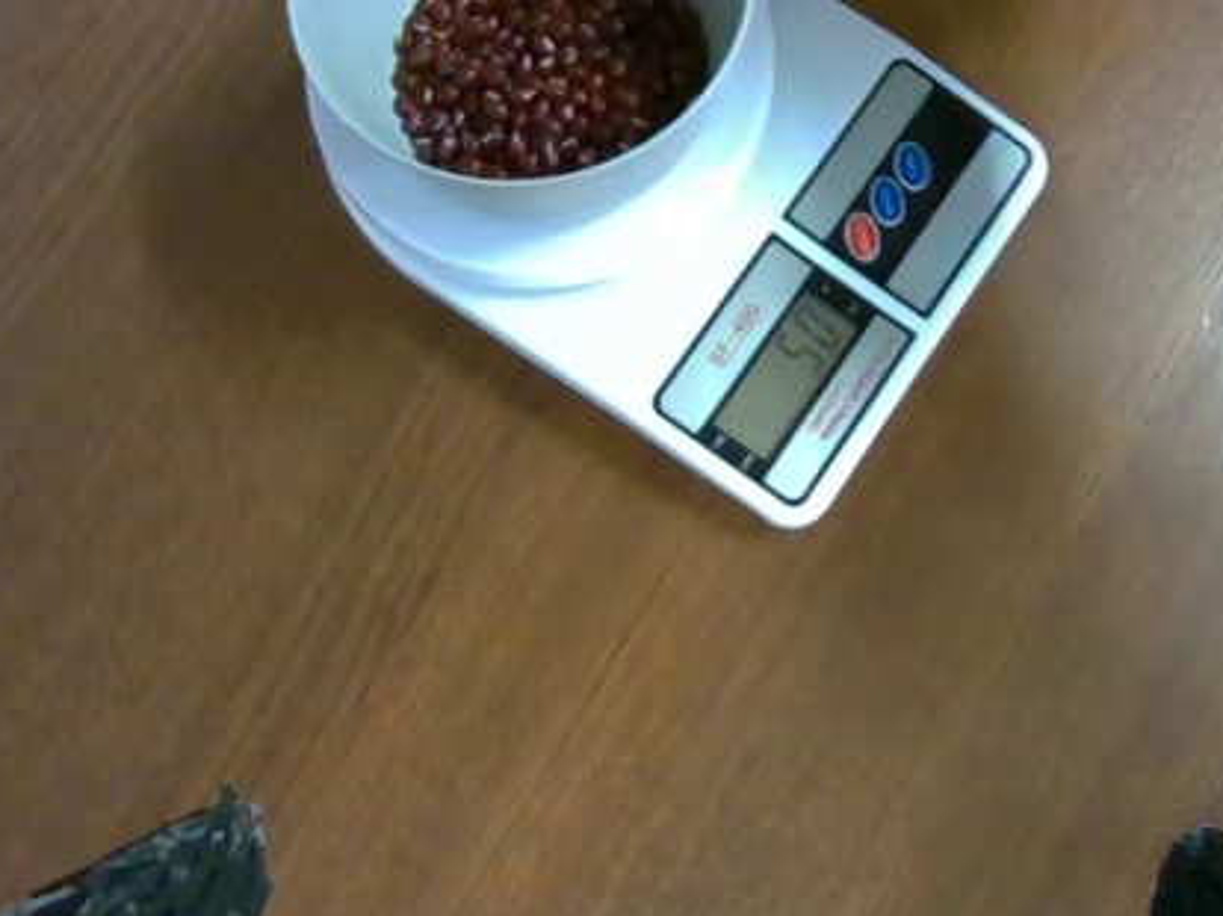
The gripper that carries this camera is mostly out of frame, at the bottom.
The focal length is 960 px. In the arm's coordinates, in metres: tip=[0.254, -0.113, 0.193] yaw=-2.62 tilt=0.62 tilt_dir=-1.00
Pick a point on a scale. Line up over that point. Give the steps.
Scale: pixel (734, 308)
Spot straight below the gripper: (744, 750)
Offset right in the image ~ -0.004 m
Offset up in the image ~ 0.134 m
Image right, in the arm's axes = (cos(yaw), sin(yaw)) = (cos(-2.62), sin(-2.62)) = (-0.867, -0.498)
Image up, in the arm's axes = (-sin(yaw), cos(yaw)) = (0.498, -0.867)
Move = offset right * image right + offset up * image up = -0.004 * (-0.867, -0.498) + 0.134 * (0.498, -0.867) = (0.070, -0.114) m
Target = tip + move = (0.254, -0.113) + (0.070, -0.114) = (0.324, -0.227) m
Distance to move = sqrt(0.070**2 + (-0.114)**2) = 0.134 m
Lined up to begin with (within 0.02 m)? 0.134 >= 0.02, so no
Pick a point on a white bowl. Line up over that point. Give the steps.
White bowl: pixel (358, 72)
Spot straight below the gripper: (744, 750)
Offset right in the image ~ -0.106 m
Offset up in the image ~ 0.184 m
Image right, in the arm's axes = (cos(yaw), sin(yaw)) = (cos(-2.62), sin(-2.62)) = (-0.867, -0.498)
Image up, in the arm's axes = (-sin(yaw), cos(yaw)) = (0.498, -0.867)
Move = offset right * image right + offset up * image up = -0.106 * (-0.867, -0.498) + 0.184 * (0.498, -0.867) = (0.184, -0.107) m
Target = tip + move = (0.254, -0.113) + (0.184, -0.107) = (0.438, -0.220) m
Distance to move = sqrt(0.184**2 + (-0.107)**2) = 0.213 m
Lined up to begin with (within 0.02 m)? 0.213 >= 0.02, so no
